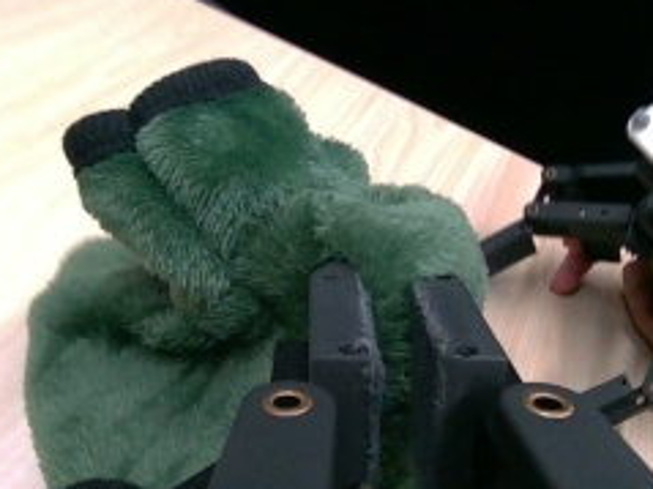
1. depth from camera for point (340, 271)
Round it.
11 cm
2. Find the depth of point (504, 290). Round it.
32 cm
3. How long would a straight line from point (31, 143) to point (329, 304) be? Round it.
27 cm
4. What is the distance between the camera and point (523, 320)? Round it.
31 cm
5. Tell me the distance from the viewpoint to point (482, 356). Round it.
8 cm
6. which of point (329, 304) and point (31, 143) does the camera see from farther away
point (31, 143)
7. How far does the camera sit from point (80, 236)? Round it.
28 cm
